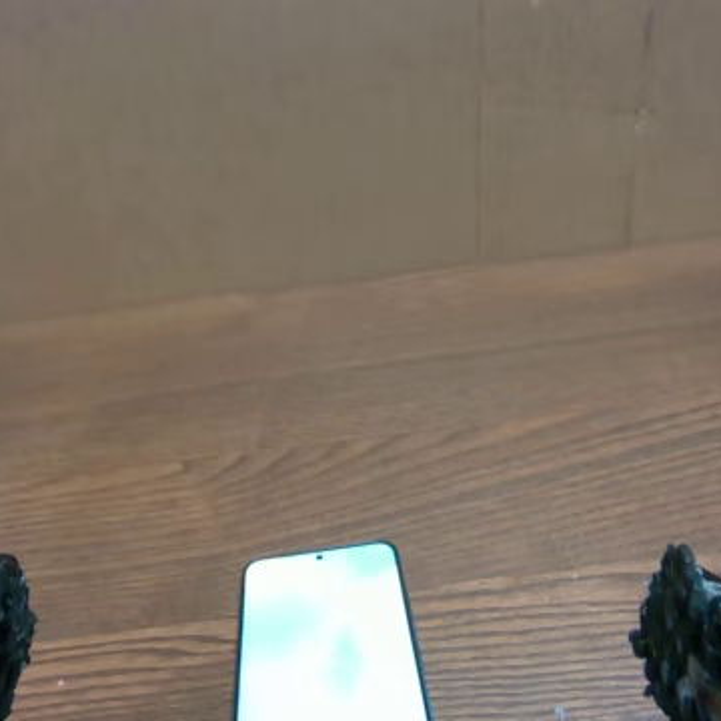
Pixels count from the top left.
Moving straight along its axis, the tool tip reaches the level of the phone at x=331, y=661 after 0.12 m.
